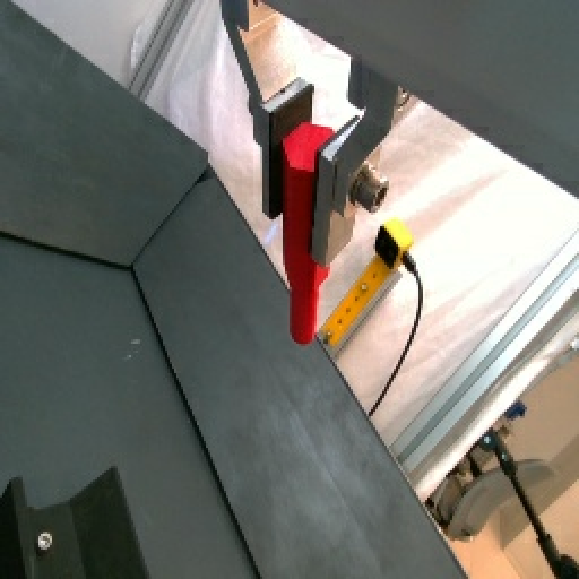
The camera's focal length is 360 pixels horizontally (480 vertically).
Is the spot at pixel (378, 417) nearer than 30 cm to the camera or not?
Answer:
no
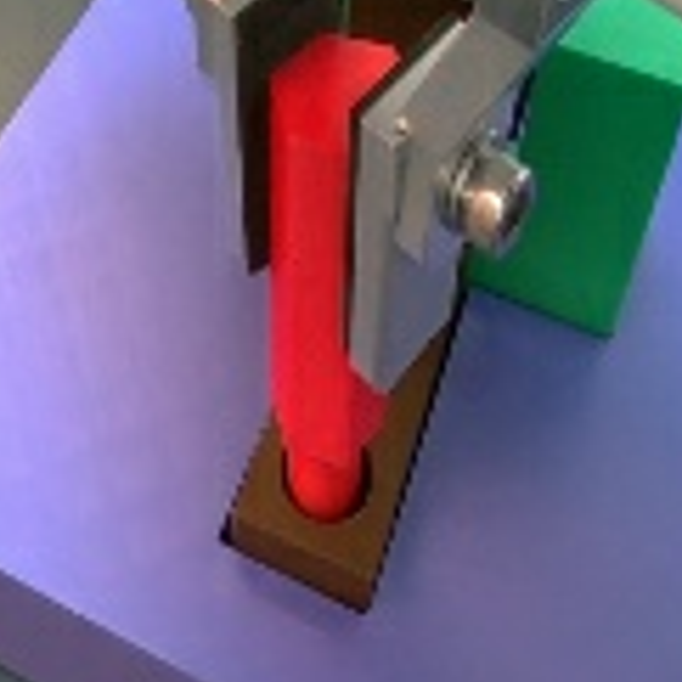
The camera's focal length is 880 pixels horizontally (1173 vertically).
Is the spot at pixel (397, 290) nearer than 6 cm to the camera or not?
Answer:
no
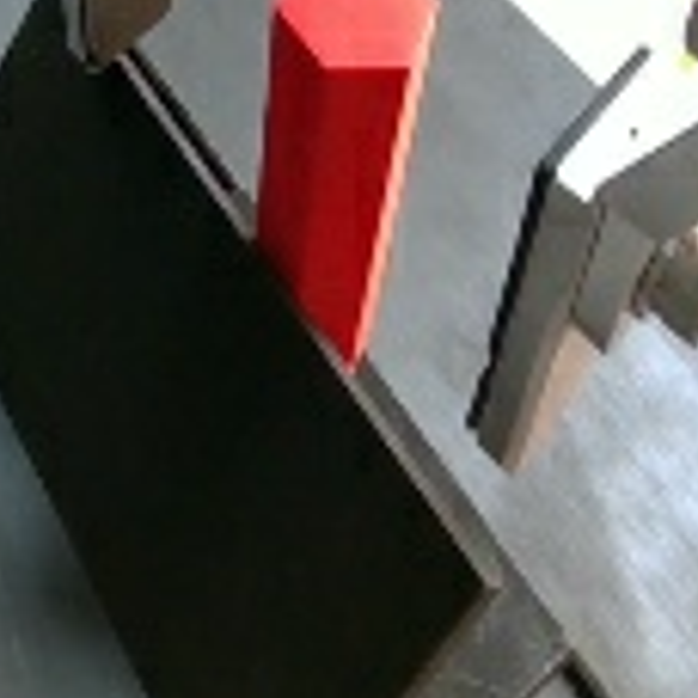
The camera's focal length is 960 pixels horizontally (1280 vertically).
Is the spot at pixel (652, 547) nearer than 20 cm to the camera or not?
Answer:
no
